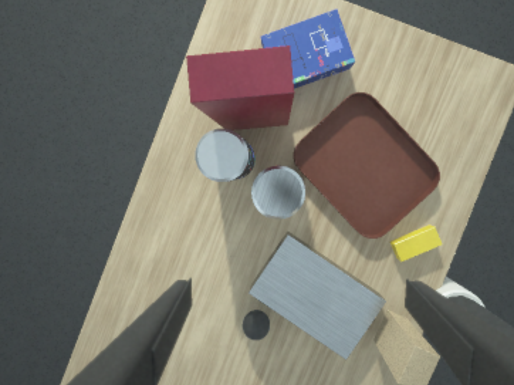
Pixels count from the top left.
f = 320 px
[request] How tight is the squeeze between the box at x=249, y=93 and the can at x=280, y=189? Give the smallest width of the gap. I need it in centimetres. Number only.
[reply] 6.4
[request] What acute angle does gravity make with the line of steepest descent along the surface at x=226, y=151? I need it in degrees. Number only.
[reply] 90
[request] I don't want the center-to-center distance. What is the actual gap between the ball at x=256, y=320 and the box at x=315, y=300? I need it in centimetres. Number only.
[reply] 1.7
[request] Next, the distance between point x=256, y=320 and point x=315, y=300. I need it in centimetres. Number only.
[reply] 9.4
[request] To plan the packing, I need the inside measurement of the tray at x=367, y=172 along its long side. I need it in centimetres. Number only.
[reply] 19.1
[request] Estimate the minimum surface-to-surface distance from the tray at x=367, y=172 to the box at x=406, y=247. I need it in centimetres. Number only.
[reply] 1.9
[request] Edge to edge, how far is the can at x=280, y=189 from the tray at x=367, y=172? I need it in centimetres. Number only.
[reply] 1.0
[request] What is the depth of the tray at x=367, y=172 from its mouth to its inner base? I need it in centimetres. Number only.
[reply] 1.7
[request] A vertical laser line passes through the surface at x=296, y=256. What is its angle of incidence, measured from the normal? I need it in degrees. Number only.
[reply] 0
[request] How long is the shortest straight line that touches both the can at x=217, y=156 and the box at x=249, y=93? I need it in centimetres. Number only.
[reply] 1.2
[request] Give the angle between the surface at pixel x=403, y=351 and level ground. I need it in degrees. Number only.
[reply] 89
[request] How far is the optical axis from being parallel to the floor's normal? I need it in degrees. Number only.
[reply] 6
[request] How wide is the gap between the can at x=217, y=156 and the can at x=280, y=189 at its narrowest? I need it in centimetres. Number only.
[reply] 1.7
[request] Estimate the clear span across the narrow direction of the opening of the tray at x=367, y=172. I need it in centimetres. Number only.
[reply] 15.5
